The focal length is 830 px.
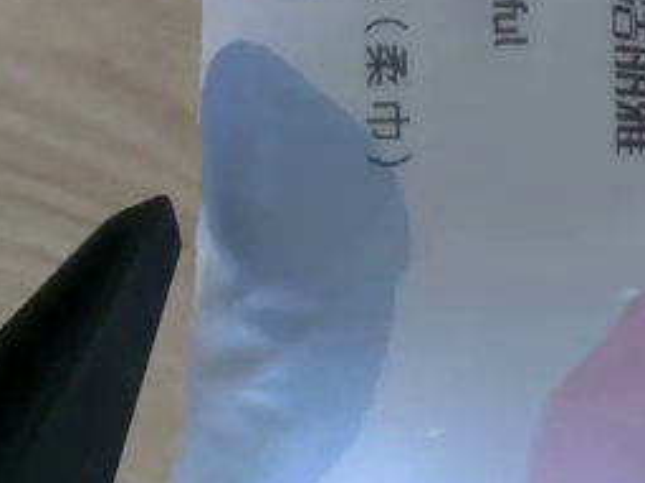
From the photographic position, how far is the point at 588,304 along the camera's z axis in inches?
4.58

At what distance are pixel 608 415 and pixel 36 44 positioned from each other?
17.6 centimetres

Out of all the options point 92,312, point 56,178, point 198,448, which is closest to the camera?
point 92,312

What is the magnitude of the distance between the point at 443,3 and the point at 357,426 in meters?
0.06

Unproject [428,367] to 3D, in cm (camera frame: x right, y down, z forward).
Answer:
(1.6, 1.8, 11.9)

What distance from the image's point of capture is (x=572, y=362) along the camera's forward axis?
0.12 m

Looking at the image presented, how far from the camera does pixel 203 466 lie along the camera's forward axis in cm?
13.0

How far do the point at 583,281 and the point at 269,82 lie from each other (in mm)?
55

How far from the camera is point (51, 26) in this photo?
227 millimetres

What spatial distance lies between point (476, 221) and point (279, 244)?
2.9 cm

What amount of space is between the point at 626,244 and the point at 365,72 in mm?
45

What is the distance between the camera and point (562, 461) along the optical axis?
119mm

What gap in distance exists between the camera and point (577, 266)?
116 millimetres

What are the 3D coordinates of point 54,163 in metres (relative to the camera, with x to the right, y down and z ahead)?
(-0.067, -0.020, 0.223)

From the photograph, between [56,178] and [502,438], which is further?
[56,178]

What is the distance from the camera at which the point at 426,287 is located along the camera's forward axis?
118 mm

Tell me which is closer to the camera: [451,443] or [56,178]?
[451,443]

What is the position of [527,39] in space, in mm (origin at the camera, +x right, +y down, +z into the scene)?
(30, -29, 116)

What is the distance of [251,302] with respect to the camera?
126 millimetres

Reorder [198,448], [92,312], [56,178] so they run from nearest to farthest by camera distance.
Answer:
1. [92,312]
2. [198,448]
3. [56,178]

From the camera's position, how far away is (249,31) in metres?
0.13

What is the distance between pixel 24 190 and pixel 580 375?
0.16 m

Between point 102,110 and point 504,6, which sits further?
point 102,110
